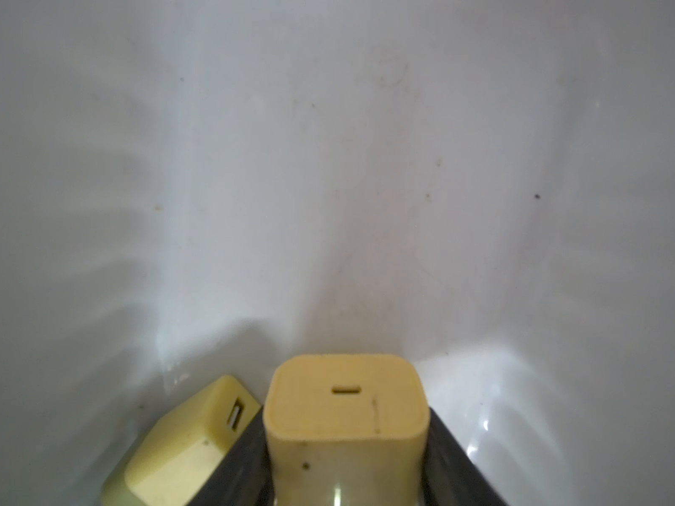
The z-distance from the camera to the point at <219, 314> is 0.105 m.
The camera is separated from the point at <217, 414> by 0.092 m.
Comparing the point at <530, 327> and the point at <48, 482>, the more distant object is the point at <530, 327>.
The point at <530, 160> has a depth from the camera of 0.093 m.
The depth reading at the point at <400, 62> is 0.086 m.
